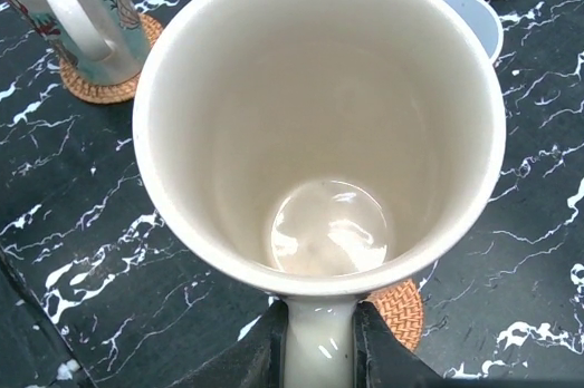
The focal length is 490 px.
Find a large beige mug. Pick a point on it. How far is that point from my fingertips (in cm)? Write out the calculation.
Where the fingertips would meet: pixel (322, 312), depth ≈ 14.9 cm
Large beige mug: pixel (318, 110), depth ≈ 16.0 cm
Ahead = object depth - fingertip depth = 16.0 - 14.9 = 1.1 cm
Right of the fingertips ≈ -0.2 cm
Down from the fingertips ≈ -6.5 cm
Straight-line distance = √(ahead² + right² + down²) = √(1.1² + (-0.2)² + (-6.5)²) = 6.6 cm
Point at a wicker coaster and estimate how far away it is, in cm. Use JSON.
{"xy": [98, 94], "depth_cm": 44.3}
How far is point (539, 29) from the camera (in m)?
0.459
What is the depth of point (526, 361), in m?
0.358
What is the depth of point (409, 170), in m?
0.160
